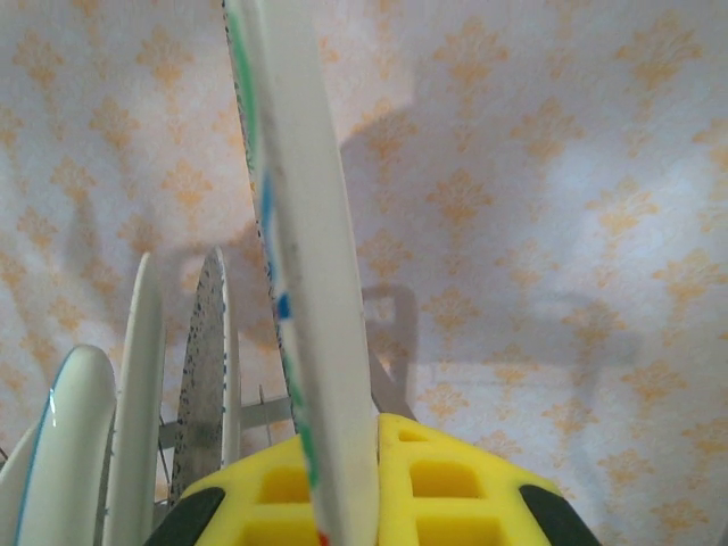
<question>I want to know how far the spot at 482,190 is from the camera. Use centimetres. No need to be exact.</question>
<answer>41</answer>
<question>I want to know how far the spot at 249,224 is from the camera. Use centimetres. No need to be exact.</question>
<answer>48</answer>
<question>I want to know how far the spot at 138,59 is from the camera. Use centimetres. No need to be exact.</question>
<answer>43</answer>
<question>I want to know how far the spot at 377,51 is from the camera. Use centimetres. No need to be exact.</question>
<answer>38</answer>
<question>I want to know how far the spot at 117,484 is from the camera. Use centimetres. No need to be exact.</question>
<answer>15</answer>
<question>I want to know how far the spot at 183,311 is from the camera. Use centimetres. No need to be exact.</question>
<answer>54</answer>
